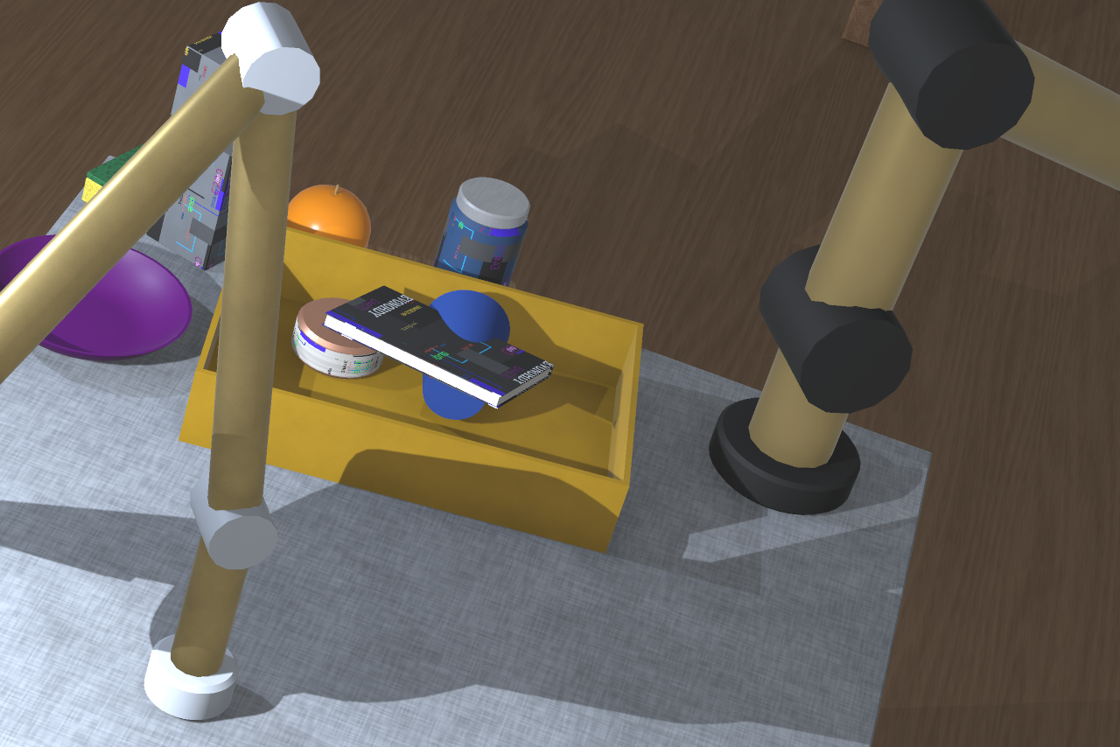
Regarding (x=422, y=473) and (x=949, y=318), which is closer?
(x=422, y=473)

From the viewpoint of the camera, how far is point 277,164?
190.3 centimetres

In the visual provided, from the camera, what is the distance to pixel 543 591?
2426mm

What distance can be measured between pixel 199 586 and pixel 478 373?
45.2 centimetres

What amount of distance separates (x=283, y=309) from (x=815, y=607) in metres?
0.566

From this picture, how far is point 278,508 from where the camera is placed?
2420 mm

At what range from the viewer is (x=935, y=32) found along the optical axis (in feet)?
7.808

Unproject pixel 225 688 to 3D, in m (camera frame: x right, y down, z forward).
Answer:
(-0.253, 0.238, 2.174)

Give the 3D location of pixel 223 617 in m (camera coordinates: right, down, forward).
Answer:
(-0.250, 0.181, 2.141)

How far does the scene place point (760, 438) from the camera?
8.602ft

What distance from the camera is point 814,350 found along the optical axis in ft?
8.242

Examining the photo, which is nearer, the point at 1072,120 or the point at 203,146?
the point at 203,146

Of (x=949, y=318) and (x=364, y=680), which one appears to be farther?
(x=949, y=318)

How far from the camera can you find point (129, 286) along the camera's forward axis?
8.543 feet

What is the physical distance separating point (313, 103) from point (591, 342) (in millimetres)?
1812

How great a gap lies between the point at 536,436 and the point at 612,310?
5.107ft

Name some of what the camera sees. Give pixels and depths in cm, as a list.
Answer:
- jar (484,231): 266.0 cm
- can (330,344): 257.2 cm

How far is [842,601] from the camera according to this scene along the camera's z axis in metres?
2.530
